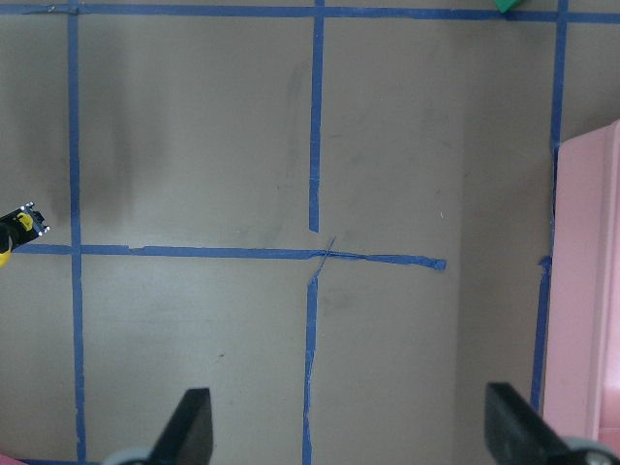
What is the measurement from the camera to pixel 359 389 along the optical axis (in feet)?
1.548

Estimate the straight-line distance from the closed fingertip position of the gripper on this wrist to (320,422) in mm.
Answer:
346

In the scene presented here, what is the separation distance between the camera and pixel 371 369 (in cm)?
46.9

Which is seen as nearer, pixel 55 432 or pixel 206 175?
pixel 206 175

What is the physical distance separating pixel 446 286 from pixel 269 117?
246mm

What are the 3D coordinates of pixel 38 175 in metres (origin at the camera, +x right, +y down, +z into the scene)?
(-0.276, -0.059, 0.454)

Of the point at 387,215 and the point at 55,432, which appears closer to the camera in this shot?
the point at 387,215

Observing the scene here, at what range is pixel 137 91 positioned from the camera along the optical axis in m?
0.444

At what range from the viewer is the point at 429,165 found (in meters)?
0.447

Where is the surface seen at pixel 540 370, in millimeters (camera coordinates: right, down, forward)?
(238, 142, 467)

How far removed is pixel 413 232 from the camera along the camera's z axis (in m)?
0.454

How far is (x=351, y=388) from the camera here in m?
0.472

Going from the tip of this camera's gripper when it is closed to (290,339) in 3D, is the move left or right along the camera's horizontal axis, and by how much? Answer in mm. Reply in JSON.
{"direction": "left", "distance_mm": 34}

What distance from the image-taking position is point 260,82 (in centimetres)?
44.1

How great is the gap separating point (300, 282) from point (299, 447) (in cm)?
17.9

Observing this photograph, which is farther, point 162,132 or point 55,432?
point 55,432

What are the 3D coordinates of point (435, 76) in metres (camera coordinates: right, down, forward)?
(0.121, -0.154, 0.438)

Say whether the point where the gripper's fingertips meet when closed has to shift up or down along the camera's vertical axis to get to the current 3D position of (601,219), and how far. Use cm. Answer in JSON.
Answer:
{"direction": "up", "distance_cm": 7.0}

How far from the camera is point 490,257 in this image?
17.92 inches

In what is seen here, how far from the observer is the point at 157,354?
0.471m

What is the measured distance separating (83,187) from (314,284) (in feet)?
0.831

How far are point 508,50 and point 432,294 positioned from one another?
24.9 centimetres

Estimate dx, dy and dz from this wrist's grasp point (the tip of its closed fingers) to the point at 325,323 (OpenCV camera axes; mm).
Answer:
(3, 34, 305)

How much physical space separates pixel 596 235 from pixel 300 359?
0.296 metres

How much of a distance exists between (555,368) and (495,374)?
57 mm
